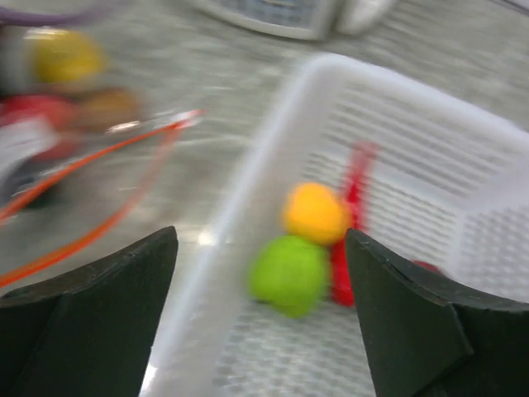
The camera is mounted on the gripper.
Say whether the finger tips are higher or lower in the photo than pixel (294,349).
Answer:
higher
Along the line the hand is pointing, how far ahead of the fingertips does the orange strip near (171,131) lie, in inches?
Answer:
8.4 inches
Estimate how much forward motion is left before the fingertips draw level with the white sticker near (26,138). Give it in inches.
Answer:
4.9 inches
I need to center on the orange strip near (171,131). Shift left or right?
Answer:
left
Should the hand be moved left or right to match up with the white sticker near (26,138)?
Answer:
left
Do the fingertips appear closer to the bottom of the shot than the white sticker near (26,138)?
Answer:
yes
